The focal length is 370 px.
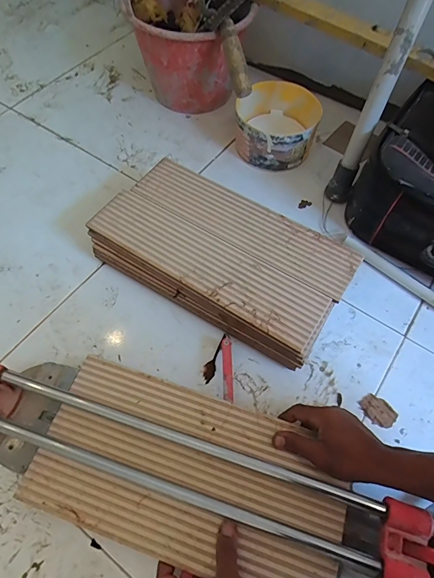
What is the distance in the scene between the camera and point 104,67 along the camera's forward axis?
3.221 ft

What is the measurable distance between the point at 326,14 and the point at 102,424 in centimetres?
80.3

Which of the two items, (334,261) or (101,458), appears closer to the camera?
(101,458)

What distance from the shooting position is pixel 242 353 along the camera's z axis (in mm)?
586

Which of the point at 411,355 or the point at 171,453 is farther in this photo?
the point at 411,355

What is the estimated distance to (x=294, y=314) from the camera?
53.3 centimetres

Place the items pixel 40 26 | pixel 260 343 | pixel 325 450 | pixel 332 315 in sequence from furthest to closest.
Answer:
pixel 40 26 > pixel 332 315 > pixel 260 343 > pixel 325 450

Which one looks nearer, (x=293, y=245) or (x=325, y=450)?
(x=325, y=450)

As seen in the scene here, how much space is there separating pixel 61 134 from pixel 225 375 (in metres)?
0.679

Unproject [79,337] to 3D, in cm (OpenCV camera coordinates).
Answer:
(-22.4, 8.0, 60.0)

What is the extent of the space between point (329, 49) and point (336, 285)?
521mm

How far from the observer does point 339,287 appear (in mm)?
554

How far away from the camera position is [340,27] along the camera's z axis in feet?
2.200

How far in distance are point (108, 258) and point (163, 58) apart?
0.448 m

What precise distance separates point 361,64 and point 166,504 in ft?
2.749

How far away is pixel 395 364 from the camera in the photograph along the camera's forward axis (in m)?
0.587

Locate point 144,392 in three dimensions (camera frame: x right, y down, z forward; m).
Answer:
(-0.103, 0.148, 0.526)

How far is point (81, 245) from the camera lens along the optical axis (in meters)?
0.687

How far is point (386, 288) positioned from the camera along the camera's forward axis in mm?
656

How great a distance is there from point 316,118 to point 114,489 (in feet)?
2.553

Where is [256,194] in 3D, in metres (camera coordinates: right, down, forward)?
(0.082, -0.196, 0.765)

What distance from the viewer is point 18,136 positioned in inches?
32.94

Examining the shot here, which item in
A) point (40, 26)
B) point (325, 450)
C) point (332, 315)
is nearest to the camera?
point (325, 450)
